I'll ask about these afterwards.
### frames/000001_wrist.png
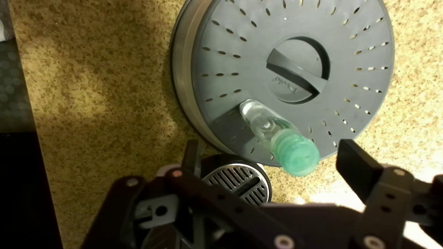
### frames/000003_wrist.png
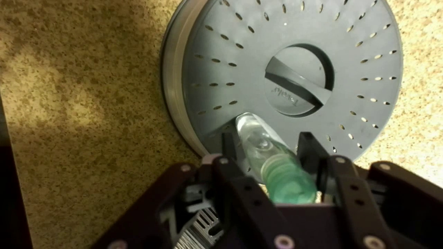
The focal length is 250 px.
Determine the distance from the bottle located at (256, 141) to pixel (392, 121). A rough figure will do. about 26 cm
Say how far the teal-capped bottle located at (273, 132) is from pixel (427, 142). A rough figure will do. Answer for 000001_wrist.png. about 35 cm
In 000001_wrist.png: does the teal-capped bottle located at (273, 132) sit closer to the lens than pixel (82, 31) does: yes
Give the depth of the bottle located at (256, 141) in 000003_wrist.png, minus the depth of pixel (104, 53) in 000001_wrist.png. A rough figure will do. -12 cm
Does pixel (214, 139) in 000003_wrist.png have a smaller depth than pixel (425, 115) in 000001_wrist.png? yes
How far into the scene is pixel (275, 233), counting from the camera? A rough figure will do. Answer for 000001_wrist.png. about 7 cm
